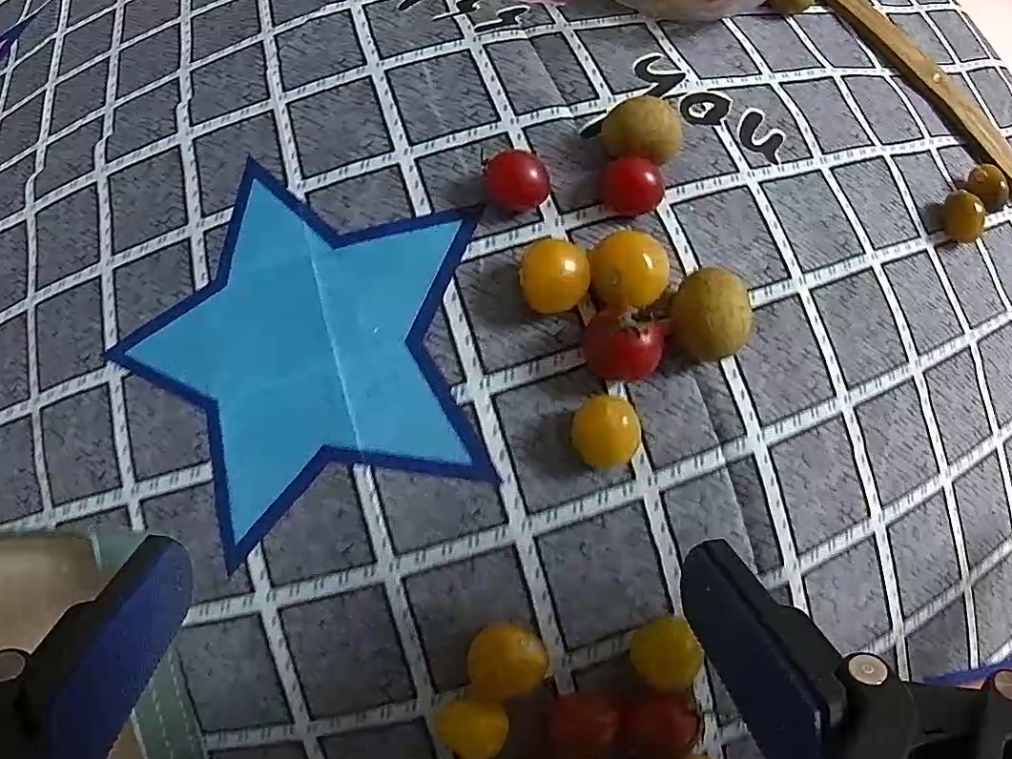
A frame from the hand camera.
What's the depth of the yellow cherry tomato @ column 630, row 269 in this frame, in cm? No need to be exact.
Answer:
~16 centimetres
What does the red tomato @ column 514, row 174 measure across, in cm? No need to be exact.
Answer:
~2 centimetres
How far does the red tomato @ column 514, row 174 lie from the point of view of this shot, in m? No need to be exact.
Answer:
~0.17 metres
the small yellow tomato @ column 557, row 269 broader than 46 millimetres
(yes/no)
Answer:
No
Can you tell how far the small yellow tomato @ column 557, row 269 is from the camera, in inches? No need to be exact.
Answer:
~6 inches
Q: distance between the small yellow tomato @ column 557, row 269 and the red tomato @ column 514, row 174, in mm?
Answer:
~35 millimetres
